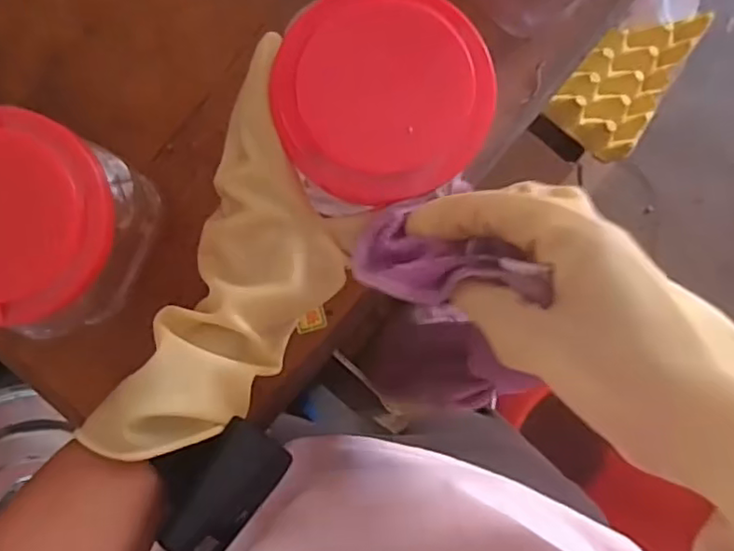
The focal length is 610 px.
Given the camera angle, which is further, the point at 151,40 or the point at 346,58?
the point at 151,40

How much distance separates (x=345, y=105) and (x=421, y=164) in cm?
4.9

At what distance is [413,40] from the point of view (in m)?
0.32

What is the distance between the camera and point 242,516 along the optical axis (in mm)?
295

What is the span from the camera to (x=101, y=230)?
30.6cm

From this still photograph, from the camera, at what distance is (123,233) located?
16.14 inches

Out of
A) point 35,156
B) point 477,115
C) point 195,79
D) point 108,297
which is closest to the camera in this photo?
point 35,156

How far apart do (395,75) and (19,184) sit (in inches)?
7.93

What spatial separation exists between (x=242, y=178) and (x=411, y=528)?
19.7 cm

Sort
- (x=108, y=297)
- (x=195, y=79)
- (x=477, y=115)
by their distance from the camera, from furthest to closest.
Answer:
(x=195, y=79) > (x=108, y=297) > (x=477, y=115)

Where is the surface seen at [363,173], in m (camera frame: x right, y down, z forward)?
(-0.005, -0.053, 0.318)

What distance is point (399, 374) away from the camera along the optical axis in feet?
1.33

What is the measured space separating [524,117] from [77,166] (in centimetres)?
34.1

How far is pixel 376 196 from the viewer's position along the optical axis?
0.32 metres

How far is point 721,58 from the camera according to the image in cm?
137.5

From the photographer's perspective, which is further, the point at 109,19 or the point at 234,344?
the point at 109,19

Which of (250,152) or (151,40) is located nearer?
(250,152)

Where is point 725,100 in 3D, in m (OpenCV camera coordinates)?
(0.704, -0.363, 1.389)

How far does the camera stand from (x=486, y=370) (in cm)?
31.6

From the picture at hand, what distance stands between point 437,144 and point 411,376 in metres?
0.15

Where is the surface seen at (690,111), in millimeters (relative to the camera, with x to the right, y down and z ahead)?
(642, -344, 1392)

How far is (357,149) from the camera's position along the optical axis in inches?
12.41

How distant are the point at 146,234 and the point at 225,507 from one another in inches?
8.45
